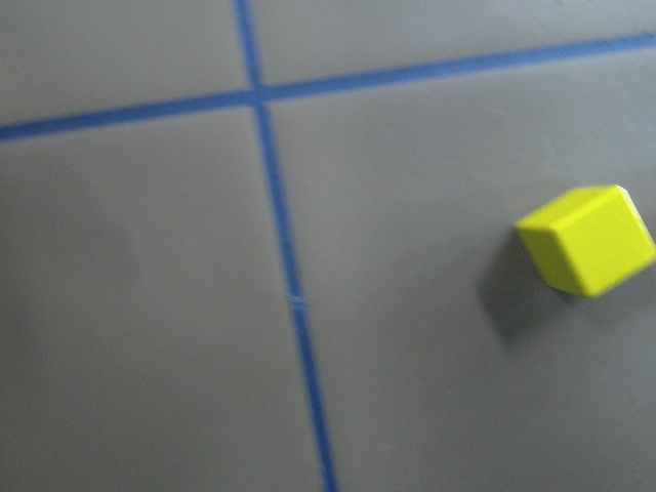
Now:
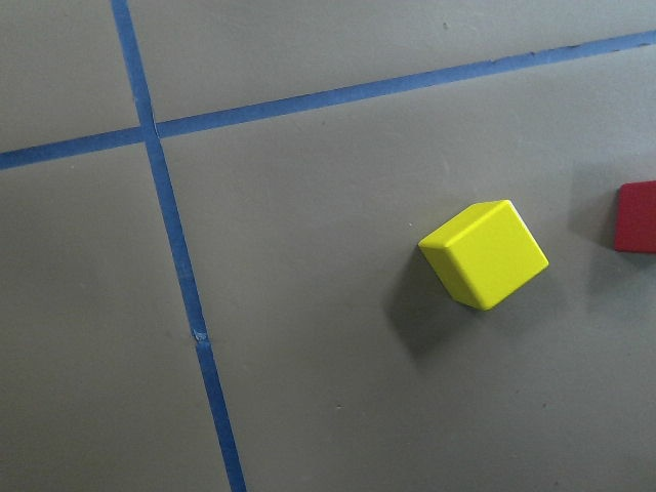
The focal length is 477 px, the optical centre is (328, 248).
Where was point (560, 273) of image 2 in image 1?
out of view
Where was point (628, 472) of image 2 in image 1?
out of view
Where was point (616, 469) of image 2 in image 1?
out of view
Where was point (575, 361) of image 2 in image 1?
out of view
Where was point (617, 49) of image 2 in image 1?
out of view
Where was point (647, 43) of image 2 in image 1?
out of view
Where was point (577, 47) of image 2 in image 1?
out of view
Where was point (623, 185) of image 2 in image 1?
out of view
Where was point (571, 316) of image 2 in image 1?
out of view
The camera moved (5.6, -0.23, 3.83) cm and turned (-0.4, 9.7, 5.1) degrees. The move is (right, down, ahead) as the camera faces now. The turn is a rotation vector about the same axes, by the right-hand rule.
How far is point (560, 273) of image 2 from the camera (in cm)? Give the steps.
In image 1: out of view, so can't triangulate
Estimated depth ≈ 34.1 cm
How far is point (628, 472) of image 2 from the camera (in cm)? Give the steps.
In image 1: out of view, so can't triangulate
Estimated depth ≈ 35.6 cm
